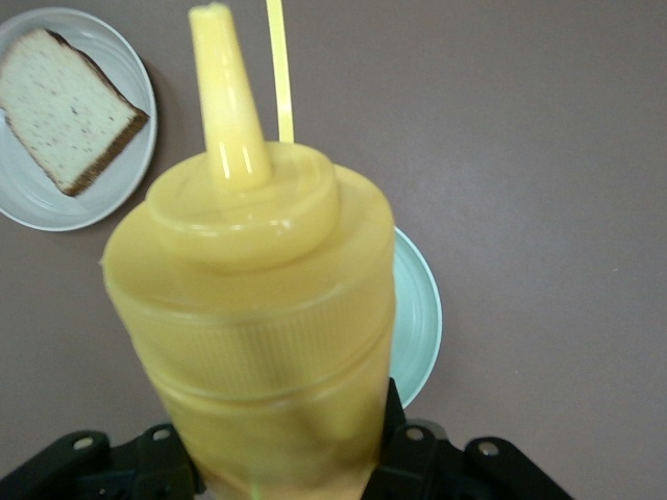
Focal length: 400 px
**Which sits closer to the camera, the point at [464, 256] or the point at [293, 413], in this frame?**
The point at [293, 413]

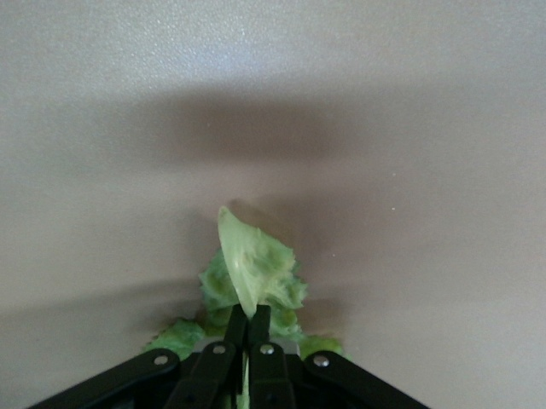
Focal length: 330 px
**Which sits closer to the camera, the point at [92, 291] or the point at [171, 122], in this frame?**
The point at [171, 122]

